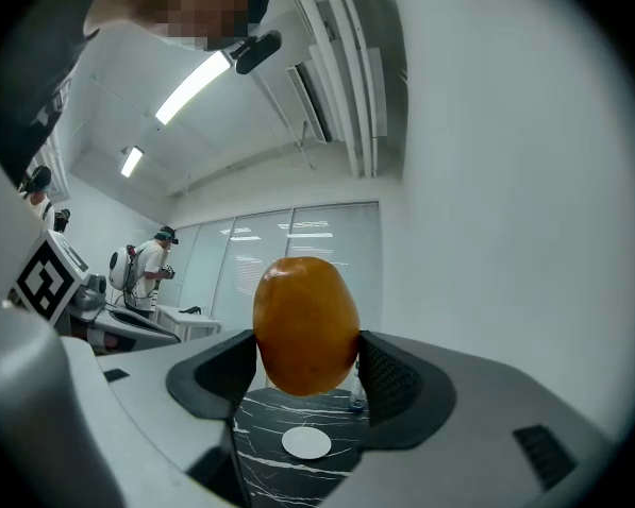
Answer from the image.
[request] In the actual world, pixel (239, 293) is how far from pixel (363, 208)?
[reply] About 6.1 ft.
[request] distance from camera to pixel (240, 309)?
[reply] About 6.1 ft.
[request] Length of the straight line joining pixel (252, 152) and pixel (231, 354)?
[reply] About 9.6 ft.
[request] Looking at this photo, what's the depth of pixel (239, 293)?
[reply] About 6.4 ft.
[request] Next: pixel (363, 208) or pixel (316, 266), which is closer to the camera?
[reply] Pixel (316, 266).
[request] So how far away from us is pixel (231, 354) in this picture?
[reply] About 0.2 ft.
